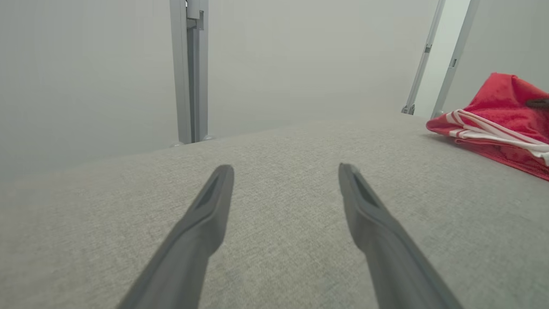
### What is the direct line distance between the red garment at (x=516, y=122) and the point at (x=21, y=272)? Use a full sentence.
The distance of the red garment at (x=516, y=122) from the point at (x=21, y=272) is about 19.5 in.

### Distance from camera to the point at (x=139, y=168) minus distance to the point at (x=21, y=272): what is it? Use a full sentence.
Relative to the point at (x=21, y=272), the point at (x=139, y=168) is further back by 4.3 in.

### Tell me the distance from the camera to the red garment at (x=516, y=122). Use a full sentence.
Looking through the camera, the red garment at (x=516, y=122) is about 12.7 in away.

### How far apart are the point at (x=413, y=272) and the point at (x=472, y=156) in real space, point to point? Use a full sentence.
In the real scene, the point at (x=413, y=272) and the point at (x=472, y=156) are separated by 13.3 in, point to point.

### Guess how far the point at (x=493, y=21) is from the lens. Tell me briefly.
The depth at the point at (x=493, y=21) is 31.7 in.

